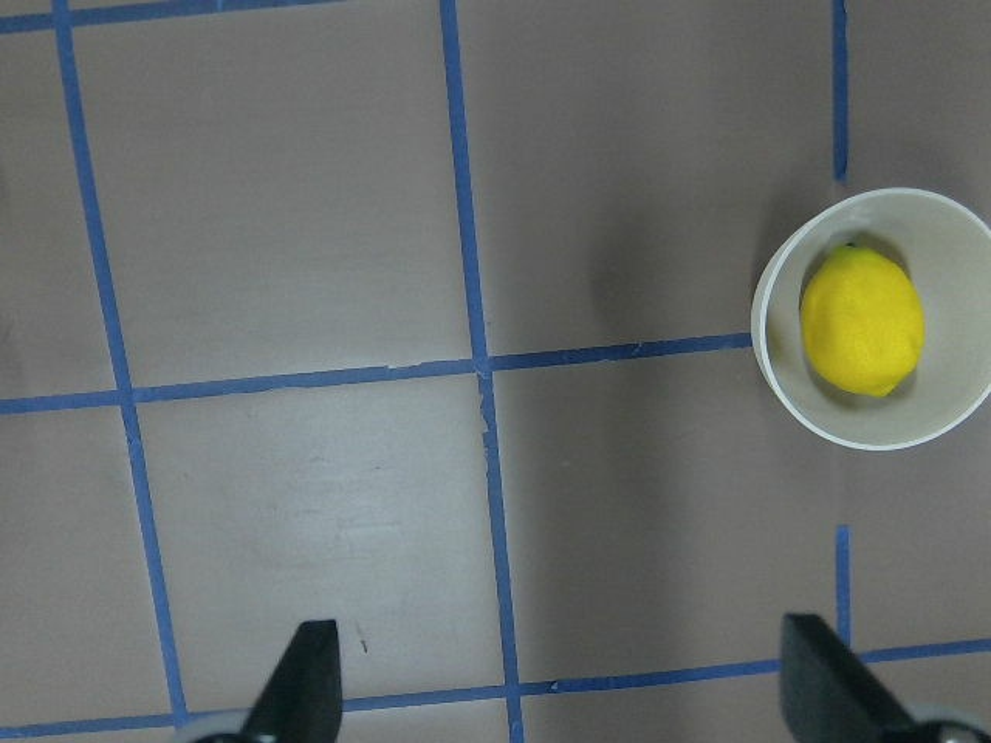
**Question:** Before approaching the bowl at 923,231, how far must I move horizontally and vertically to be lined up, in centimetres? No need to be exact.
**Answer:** Right: 24 centimeters, up: 11 centimeters.

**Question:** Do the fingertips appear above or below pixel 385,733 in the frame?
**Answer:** Above.

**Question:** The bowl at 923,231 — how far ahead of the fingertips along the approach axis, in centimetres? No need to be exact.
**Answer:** Roughly 28 centimeters.

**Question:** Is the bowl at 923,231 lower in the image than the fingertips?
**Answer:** No.

